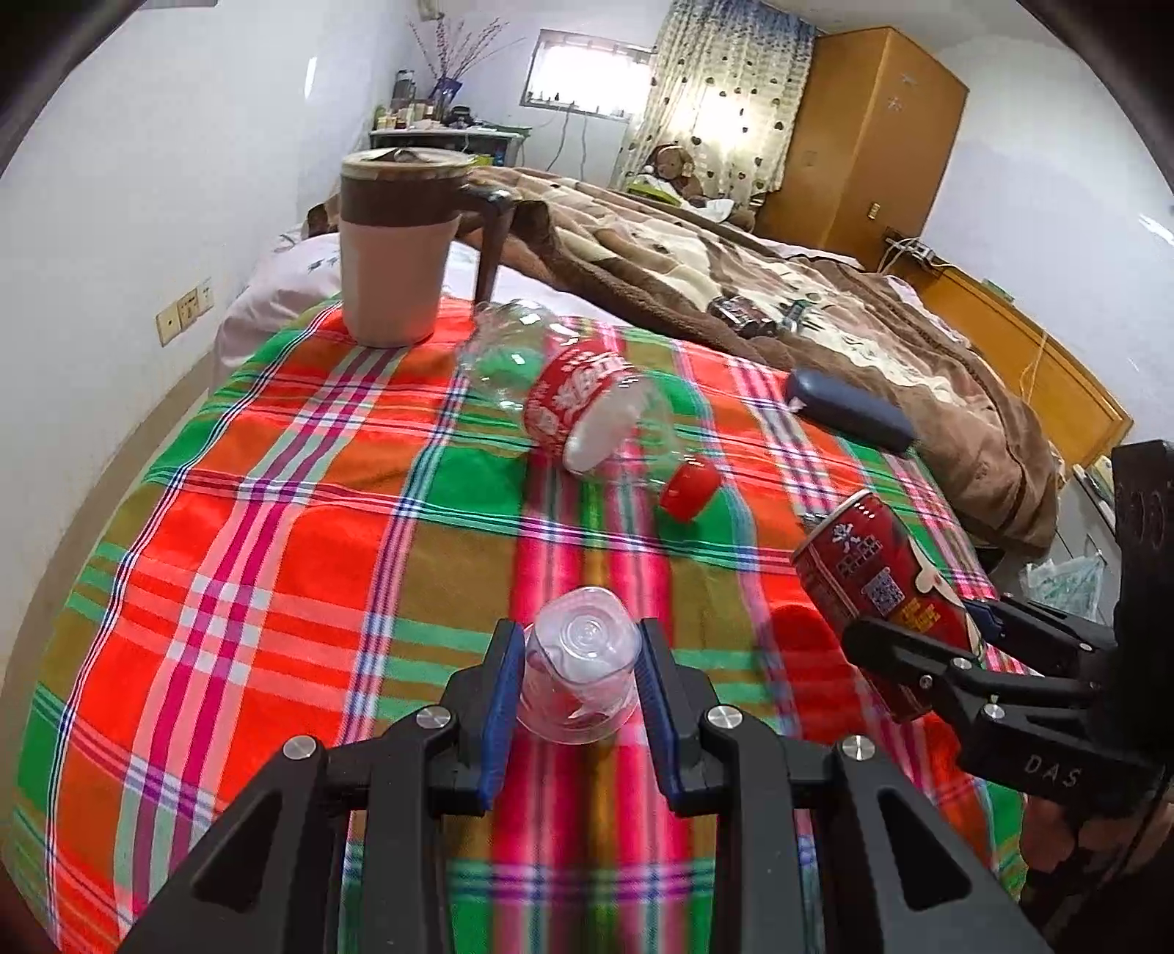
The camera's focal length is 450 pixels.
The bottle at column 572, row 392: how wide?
0.06m
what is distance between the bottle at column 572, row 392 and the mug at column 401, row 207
0.16m
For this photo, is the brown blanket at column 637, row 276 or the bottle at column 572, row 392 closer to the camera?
The bottle
